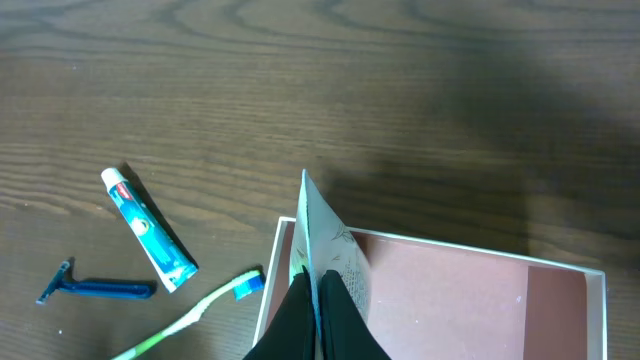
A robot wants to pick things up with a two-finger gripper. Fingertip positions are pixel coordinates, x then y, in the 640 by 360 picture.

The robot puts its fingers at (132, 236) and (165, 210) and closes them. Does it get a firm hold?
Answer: Yes

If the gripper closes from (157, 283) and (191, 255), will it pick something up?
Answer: No

